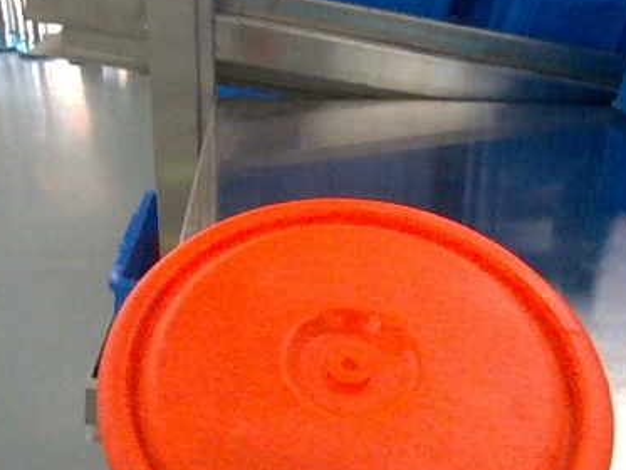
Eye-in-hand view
Input: Camera distance of the spot at (401, 370)?
A: 6.6 cm
B: 2.6 cm
C: 1.6 cm
D: 4.1 cm
Output: A: 6.6 cm
Input: Which one is closer up, the capacitor at pixel (356, 400) or the steel rack at pixel (381, 36)?
A: the steel rack
B: the capacitor
Output: B: the capacitor
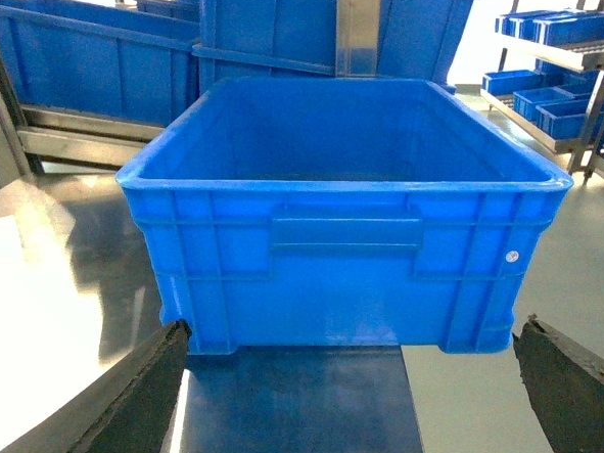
Input: Camera distance of the spot at (389, 130)?
A: 30.9 cm
B: 67.8 cm
Output: B: 67.8 cm
Input: Which one is closer up, the spot at (161, 371) or the spot at (396, 408)?
A: the spot at (161, 371)
B: the spot at (396, 408)
Output: A: the spot at (161, 371)
